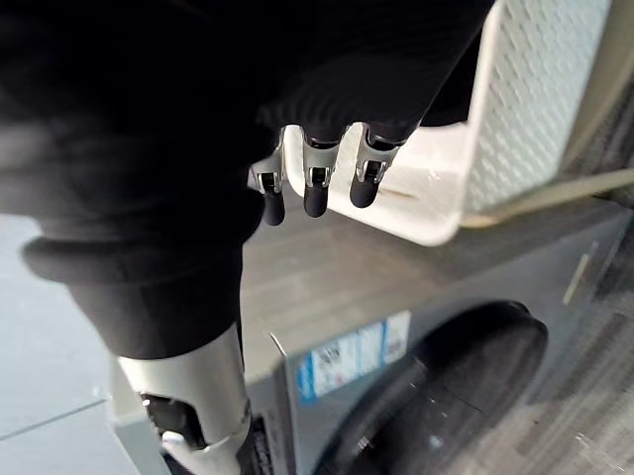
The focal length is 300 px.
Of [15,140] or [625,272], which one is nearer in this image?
[15,140]

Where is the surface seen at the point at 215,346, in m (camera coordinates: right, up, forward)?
(-0.020, -0.021, 0.065)

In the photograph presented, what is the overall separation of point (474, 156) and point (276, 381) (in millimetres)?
233

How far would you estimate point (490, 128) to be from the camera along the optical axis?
7.45 inches

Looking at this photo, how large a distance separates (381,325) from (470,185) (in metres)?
0.158

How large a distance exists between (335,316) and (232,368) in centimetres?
24.4

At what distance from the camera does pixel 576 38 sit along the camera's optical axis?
186 mm

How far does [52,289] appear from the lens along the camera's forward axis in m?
0.665

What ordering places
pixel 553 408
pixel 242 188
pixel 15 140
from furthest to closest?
pixel 553 408, pixel 242 188, pixel 15 140

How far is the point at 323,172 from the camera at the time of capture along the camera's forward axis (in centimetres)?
15.7

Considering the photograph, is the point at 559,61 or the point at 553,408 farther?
the point at 553,408

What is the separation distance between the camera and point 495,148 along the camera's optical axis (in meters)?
0.202

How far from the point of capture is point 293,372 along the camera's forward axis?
0.274 m

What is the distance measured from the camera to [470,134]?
7.45 inches

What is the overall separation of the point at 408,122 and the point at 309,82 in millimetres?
38

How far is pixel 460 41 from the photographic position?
0.064 meters

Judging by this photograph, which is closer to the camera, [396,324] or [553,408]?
[396,324]

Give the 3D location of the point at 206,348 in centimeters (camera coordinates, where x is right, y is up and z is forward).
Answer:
(-2.2, -2.1, 6.3)

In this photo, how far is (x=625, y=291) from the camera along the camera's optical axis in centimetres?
54.9

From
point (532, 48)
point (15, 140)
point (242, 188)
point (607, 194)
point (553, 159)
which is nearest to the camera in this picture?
point (15, 140)

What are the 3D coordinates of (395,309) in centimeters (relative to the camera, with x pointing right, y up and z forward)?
(9.0, -6.1, 31.0)

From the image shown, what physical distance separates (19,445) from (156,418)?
1093 mm

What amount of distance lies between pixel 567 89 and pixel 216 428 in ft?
0.945
